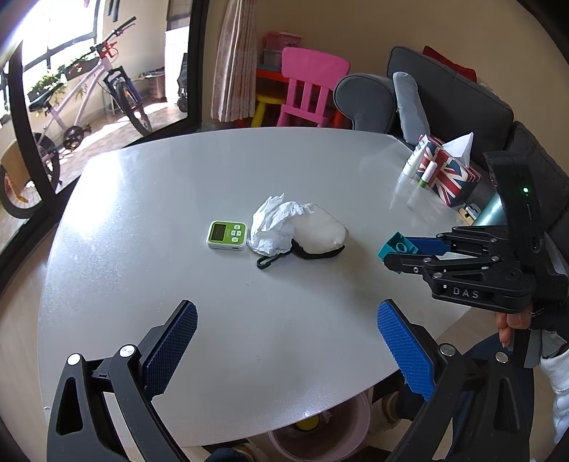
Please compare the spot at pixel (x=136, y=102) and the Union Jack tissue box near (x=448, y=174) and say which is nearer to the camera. Union Jack tissue box near (x=448, y=174)
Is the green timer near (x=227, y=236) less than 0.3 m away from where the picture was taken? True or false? true
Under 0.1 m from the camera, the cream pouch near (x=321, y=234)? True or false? false
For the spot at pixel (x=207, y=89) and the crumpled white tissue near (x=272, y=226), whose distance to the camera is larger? spot at pixel (x=207, y=89)
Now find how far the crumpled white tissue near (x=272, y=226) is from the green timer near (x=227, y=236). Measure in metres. 0.066
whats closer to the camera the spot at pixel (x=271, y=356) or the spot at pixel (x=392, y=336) spot at pixel (x=392, y=336)
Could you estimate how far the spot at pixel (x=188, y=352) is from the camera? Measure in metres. 0.171
